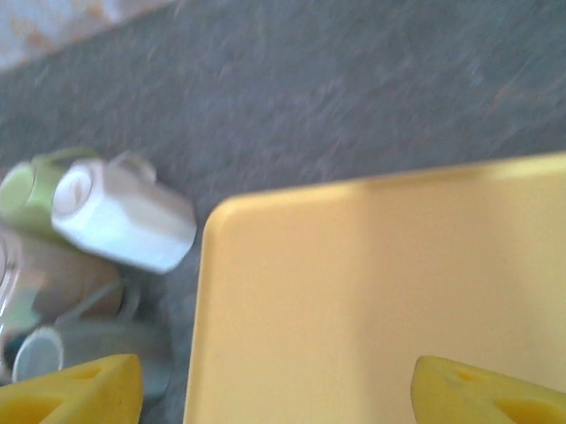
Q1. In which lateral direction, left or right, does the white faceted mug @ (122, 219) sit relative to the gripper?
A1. left

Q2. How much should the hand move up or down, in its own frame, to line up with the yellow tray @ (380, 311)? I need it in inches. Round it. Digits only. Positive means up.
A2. -4

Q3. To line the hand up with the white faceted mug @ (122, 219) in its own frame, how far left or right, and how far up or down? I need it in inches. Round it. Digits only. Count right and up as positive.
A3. [-5, -2]

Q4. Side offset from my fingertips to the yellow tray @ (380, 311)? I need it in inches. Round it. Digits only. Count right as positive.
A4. +3

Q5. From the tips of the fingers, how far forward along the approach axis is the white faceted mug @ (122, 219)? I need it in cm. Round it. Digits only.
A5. 21

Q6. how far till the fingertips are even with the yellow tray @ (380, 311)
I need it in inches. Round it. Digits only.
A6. 6

